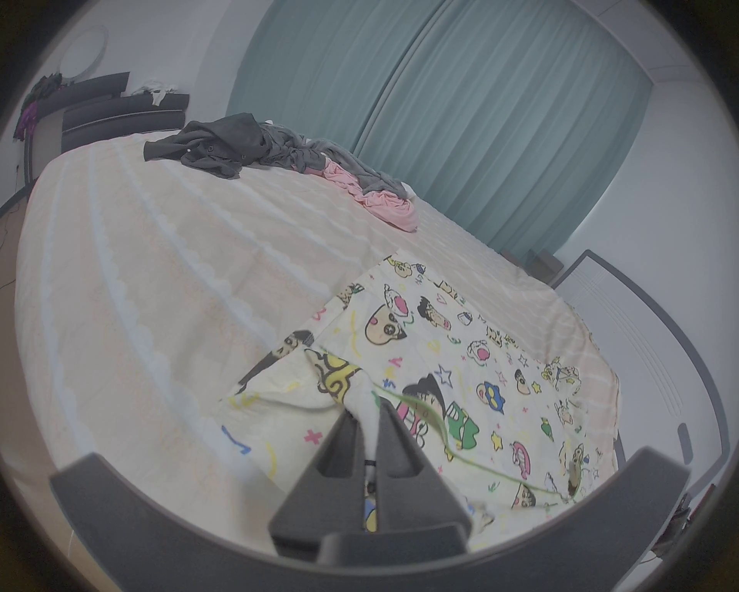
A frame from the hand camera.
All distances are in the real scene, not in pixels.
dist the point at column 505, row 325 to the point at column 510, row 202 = 128.3 centimeters
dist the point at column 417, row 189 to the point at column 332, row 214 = 123.1 centimeters
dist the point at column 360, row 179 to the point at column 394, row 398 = 54.1 centimeters
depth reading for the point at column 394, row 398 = 14.9 centimeters
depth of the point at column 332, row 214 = 35.7 centimeters
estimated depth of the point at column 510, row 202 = 115.5 centimeters
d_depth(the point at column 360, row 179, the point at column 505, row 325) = 12.5 centimeters
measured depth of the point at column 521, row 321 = 44.9 centimeters
